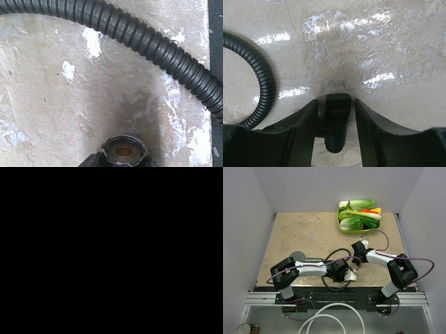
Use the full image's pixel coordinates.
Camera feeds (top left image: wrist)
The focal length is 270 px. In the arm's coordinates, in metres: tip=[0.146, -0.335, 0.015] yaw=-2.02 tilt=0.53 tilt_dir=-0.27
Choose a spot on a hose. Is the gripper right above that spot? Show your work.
Hose: pixel (119, 18)
Going straight down, the gripper lands at: (122, 161)
Gap right in the picture ≈ -0.001 m
Gap up in the picture ≈ 0.073 m
Picture right, in the arm's axes = (cos(yaw), sin(yaw)) = (cos(-2.02), sin(-2.02)) = (-0.434, -0.901)
Picture up, in the arm's axes = (-sin(yaw), cos(yaw)) = (0.901, -0.434)
Move = gap right × picture right + gap up × picture up = -0.001 × (-0.434, -0.901) + 0.073 × (0.901, -0.434) = (0.066, -0.031) m
New position = tip + move = (0.146, -0.335) + (0.066, -0.031) = (0.212, -0.366) m
Distance to move = √(0.066² + (-0.031)²) = 0.073 m
Lined up (within 0.02 m)? 0.073 ≥ 0.02, so no
